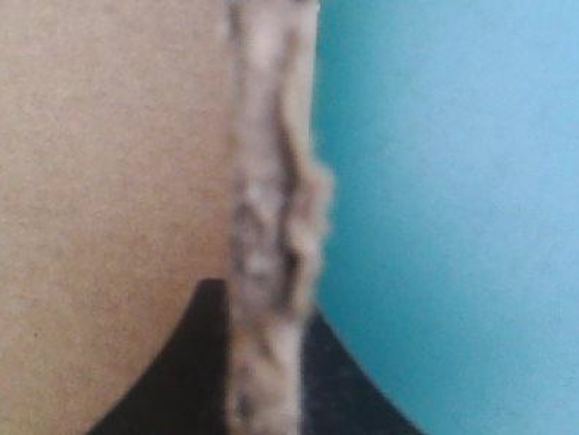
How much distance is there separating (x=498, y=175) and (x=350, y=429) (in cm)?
15.3

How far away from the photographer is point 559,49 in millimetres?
217

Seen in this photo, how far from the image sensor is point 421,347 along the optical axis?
8.72 inches

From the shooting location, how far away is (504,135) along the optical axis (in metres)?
0.218

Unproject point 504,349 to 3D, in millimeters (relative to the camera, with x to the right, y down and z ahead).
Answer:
(61, 37, 218)

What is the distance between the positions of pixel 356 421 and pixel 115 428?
2.6 centimetres

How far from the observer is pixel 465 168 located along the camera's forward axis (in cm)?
21.9

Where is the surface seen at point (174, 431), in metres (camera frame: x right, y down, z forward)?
(-0.012, 0.022, 0.078)

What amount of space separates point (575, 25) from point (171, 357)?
176mm

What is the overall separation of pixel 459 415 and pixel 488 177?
69mm

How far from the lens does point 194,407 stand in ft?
0.271

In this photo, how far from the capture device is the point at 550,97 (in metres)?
0.217

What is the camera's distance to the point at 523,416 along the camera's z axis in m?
0.218

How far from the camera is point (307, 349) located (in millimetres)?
98

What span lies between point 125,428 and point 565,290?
0.551 ft

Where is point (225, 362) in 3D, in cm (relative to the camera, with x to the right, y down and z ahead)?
(-0.8, 1.9, 9.6)

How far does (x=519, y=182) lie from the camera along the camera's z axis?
8.56 inches
